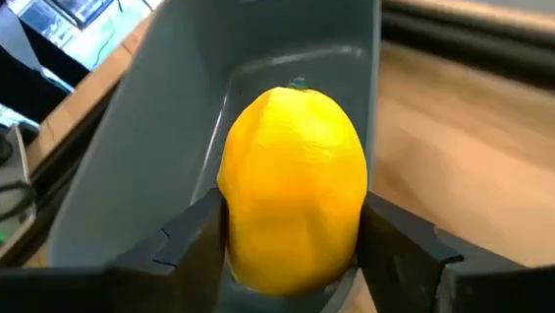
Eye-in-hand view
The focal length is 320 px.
nearer the camera, the lemon or the blue-grey tub - the lemon
the lemon width estimate - 43 mm
